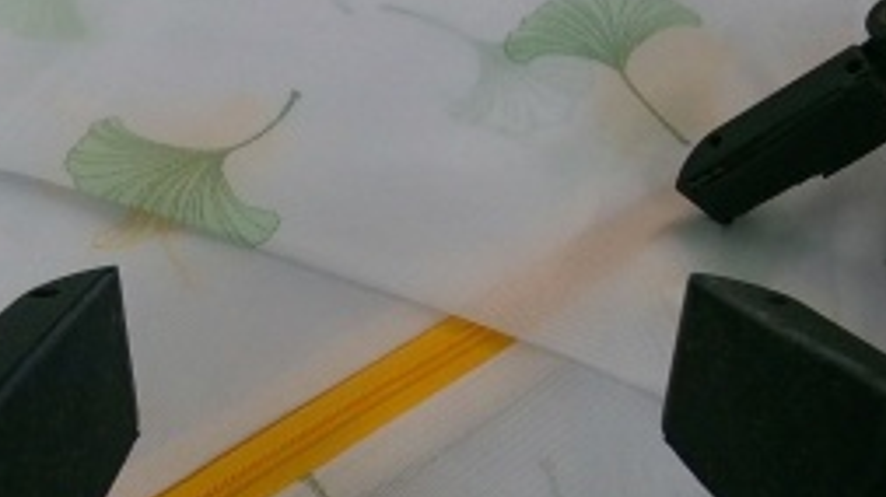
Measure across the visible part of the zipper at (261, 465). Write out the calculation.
Actual size ≈ 1.2 cm
Endpoints: (244, 440), (279, 492)
Size in pixels = √((279 − 244)² + (492 − 440)²) = 63 px
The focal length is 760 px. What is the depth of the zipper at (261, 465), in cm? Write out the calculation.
Distance = focal length × actual size / size in pixels = 760 × 1.2 / 63 = 14.5 cm
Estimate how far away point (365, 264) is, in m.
0.165
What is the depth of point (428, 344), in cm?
15.6
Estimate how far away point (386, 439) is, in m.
0.144
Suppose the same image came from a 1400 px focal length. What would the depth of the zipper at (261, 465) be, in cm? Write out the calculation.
Distance = focal length × actual size / size in pixels = 1400 × 1.2 / 63 = 26.7 cm
